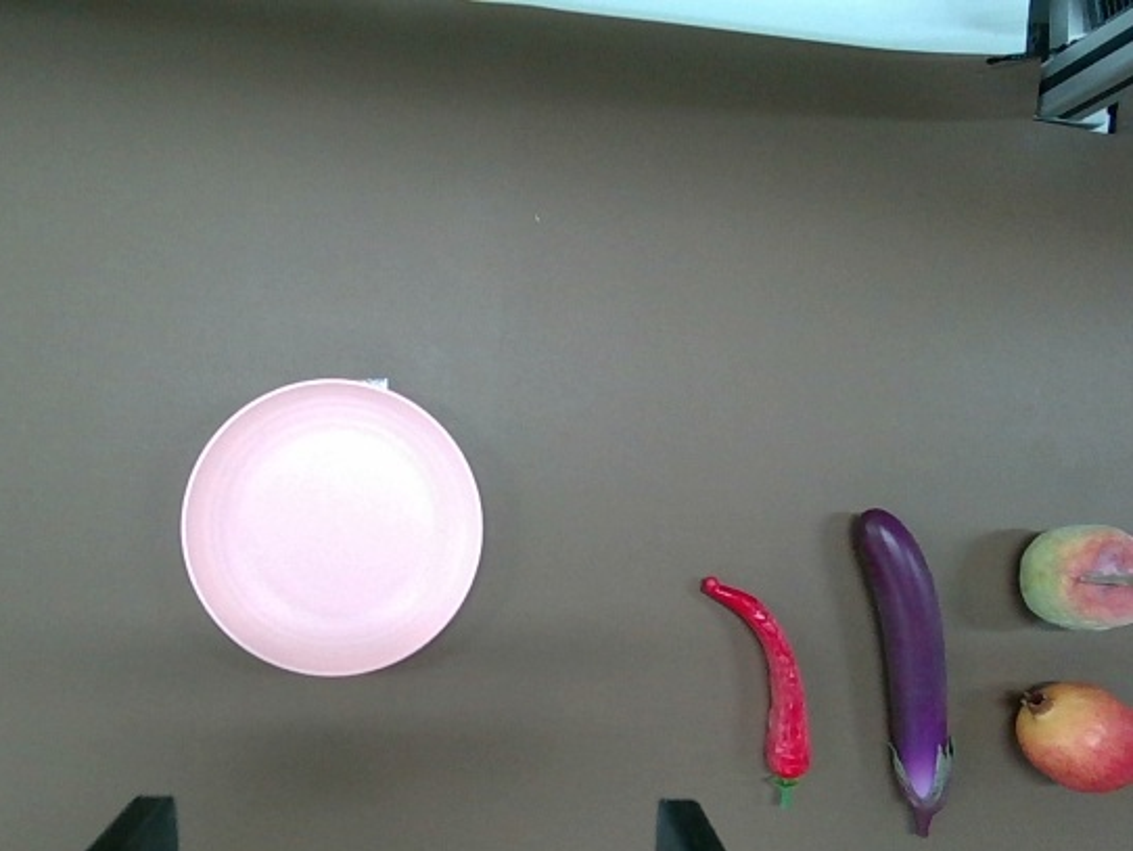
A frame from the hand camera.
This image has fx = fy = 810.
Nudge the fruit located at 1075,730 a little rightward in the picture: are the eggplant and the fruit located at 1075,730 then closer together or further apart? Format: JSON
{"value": "further apart"}
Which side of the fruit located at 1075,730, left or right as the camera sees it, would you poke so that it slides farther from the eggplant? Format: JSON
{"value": "left"}
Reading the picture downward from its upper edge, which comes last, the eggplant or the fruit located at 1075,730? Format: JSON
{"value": "the fruit"}
